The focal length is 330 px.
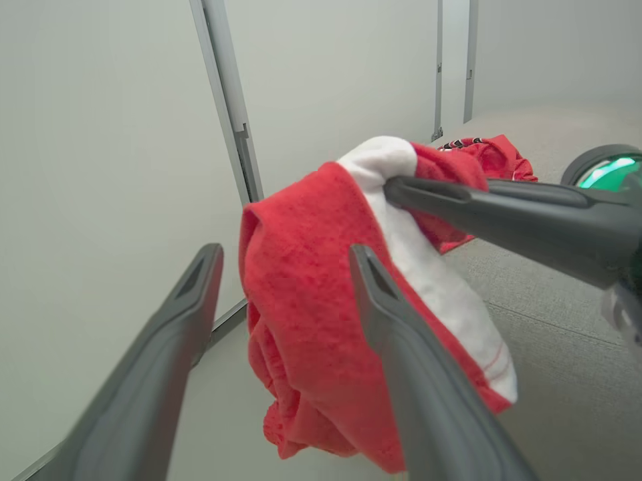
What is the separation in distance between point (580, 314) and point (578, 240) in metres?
0.312

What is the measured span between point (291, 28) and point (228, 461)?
930mm

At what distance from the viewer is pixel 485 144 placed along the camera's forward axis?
446mm

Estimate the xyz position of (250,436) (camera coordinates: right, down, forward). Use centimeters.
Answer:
(-13.5, 37.7, 62.1)

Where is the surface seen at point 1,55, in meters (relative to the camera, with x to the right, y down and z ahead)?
(-0.431, -0.251, 0.381)

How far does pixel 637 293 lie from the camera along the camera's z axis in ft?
0.340

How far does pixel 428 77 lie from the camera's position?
1.349 metres

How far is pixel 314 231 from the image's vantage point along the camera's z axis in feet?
0.368

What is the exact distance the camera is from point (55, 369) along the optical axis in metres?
0.528

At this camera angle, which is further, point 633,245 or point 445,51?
point 445,51

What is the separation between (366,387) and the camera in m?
0.113

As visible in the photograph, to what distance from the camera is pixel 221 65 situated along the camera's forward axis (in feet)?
2.126

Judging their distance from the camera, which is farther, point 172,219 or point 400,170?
point 172,219

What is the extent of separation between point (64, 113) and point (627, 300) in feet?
2.091

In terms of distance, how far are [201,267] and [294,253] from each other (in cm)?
3.1

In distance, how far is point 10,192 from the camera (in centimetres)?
42.7

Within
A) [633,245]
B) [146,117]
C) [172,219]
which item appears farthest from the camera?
[172,219]

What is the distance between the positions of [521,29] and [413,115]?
43.4cm

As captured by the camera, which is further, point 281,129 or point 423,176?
point 281,129

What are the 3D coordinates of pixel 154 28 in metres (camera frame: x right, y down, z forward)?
(-0.287, -0.369, 0.525)

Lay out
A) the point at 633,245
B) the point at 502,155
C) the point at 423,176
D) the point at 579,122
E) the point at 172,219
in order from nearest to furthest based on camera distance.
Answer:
the point at 633,245 < the point at 423,176 < the point at 502,155 < the point at 172,219 < the point at 579,122

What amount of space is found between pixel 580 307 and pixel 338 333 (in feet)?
1.166

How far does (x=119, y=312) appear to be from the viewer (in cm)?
59.7
